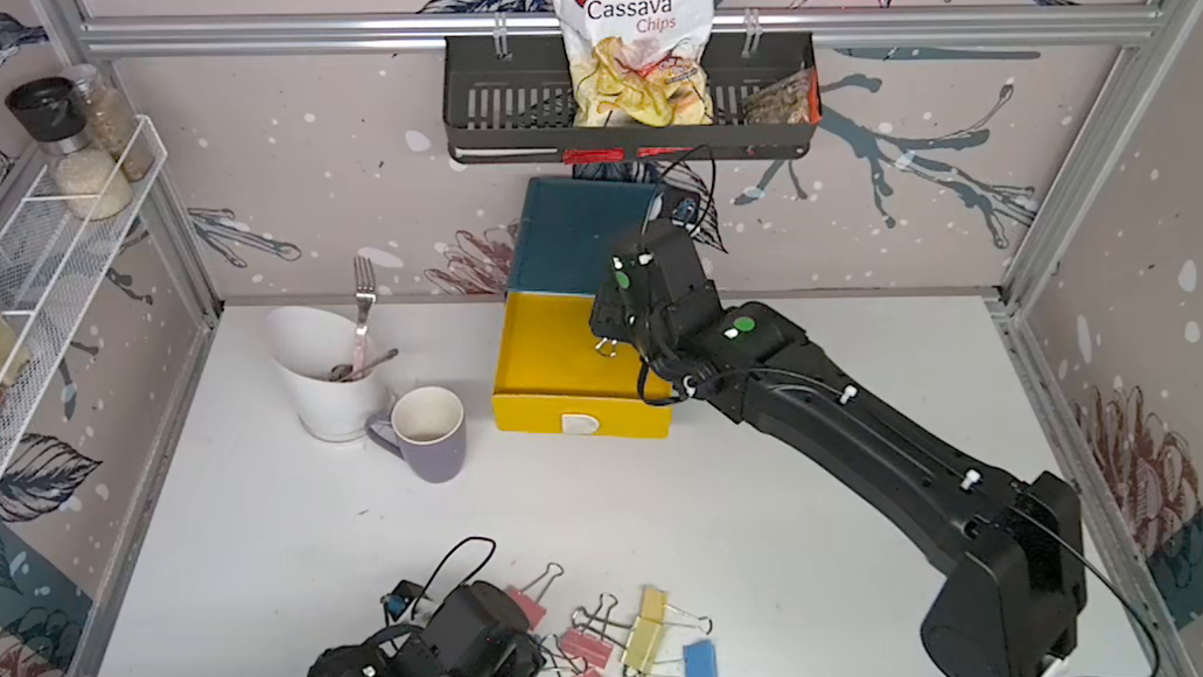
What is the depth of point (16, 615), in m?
0.87
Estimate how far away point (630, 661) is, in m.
0.88
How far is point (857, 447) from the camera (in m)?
0.56
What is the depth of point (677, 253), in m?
0.64
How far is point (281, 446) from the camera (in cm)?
106.6
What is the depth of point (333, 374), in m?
1.10
